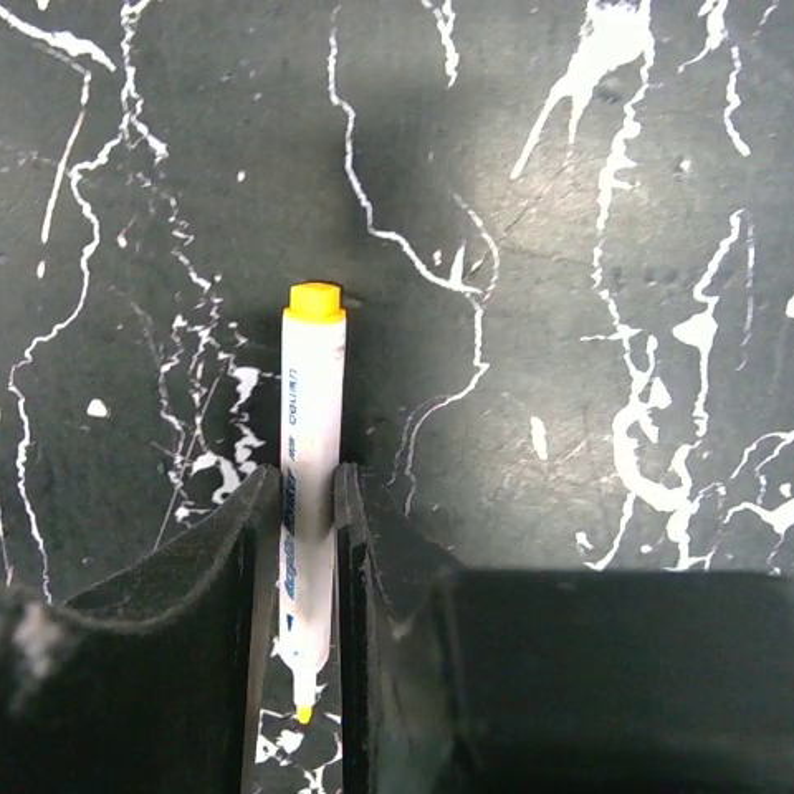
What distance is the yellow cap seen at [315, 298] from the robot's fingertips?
Around 1.7 inches, I'd say.
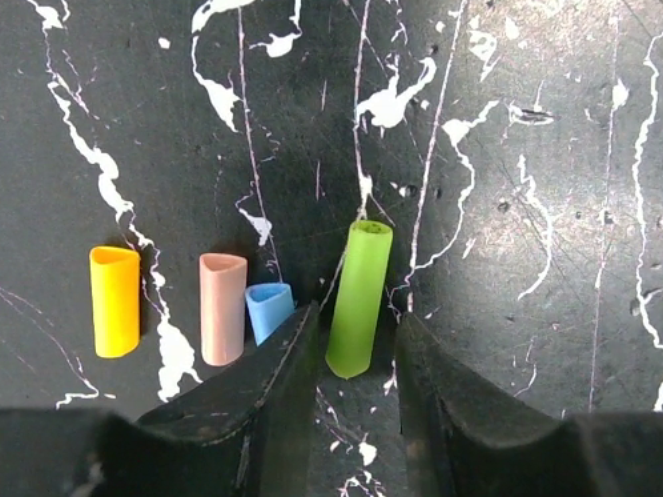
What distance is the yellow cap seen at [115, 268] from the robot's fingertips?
Around 2.6 inches, I'd say.
